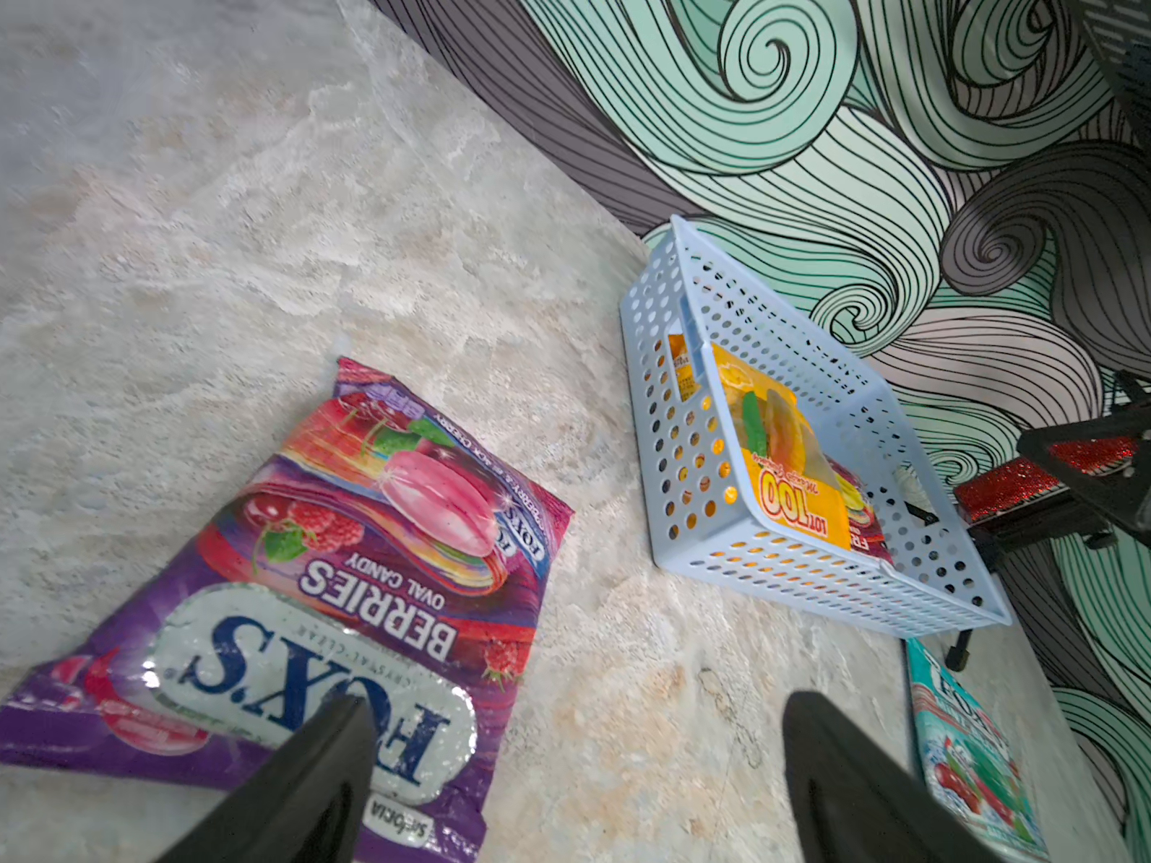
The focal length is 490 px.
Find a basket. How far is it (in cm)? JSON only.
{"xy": [896, 600], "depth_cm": 35.6}
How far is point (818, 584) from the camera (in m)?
0.33
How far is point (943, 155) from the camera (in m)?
0.49
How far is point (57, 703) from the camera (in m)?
0.12
